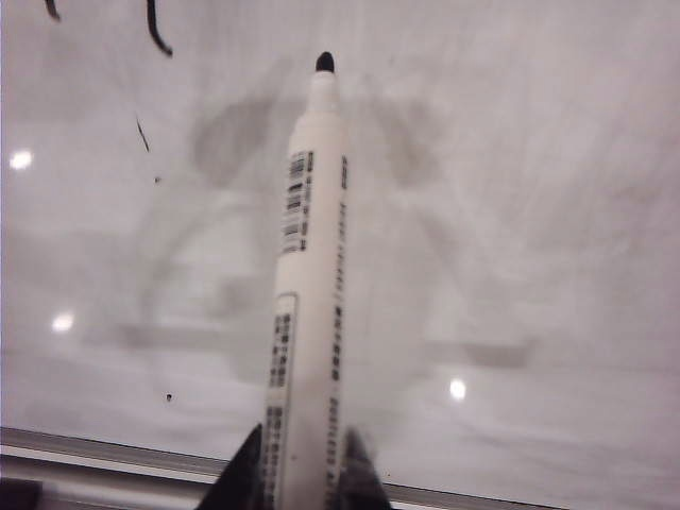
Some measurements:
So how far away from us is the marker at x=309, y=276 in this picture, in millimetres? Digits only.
94

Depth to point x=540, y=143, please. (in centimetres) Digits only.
15.1

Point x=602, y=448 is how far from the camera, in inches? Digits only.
10.3

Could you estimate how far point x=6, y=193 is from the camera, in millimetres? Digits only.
173

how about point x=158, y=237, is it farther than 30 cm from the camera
no

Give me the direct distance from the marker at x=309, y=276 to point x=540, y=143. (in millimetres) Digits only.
96

